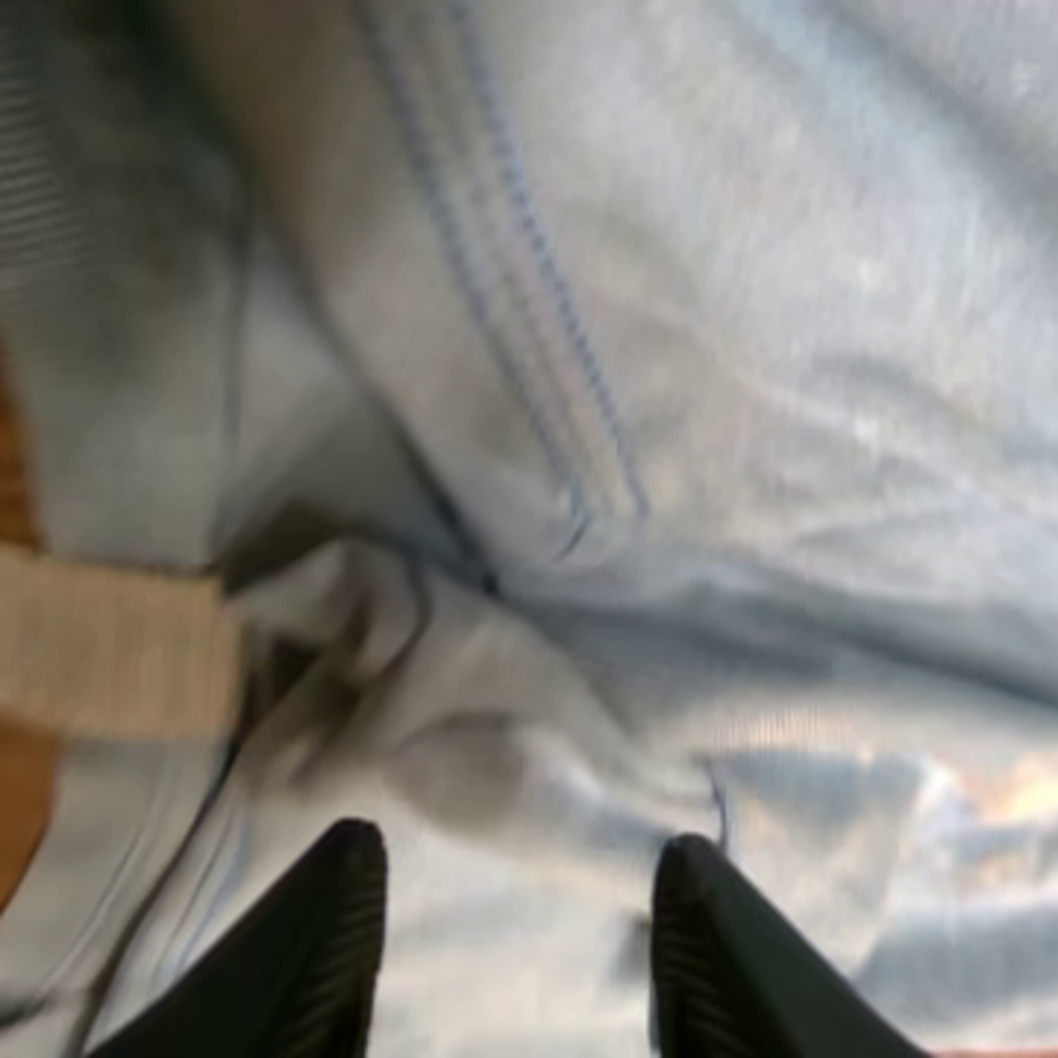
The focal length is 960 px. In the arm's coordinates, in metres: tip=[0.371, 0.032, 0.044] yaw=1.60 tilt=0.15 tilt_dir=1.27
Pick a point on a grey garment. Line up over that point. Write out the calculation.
Grey garment: at (886, 324)
Where the gripper would land: (473, 604)
Error right in the image ≈ 0.055 m
Error up in the image ≈ 0.039 m
Image right, in the arm's axes = (cos(yaw), sin(yaw)) = (cos(1.60), sin(1.60)) = (-0.029, 1.000)
Image up, in the arm's axes = (-sin(yaw), cos(yaw)) = (-1.000, -0.029)
Move = error right * image right + error up * image up = 0.055 * (-0.029, 1.000) + 0.039 * (-1.000, -0.029) = (-0.041, 0.054) m
New position = tip + move = (0.371, 0.032) + (-0.041, 0.054) = (0.330, 0.086) m
Distance to move = sqrt((-0.041)^2 + 0.054^2) = 0.068 m
Lined up before moving (within 0.02 m)? 0.068 >= 0.02, so no
